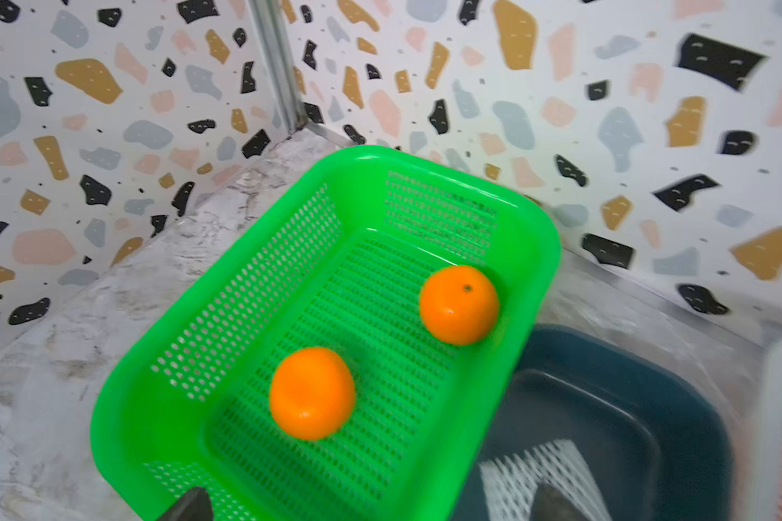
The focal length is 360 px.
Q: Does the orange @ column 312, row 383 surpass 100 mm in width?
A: No.
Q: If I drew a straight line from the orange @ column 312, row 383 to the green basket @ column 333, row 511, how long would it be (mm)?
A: 104 mm.
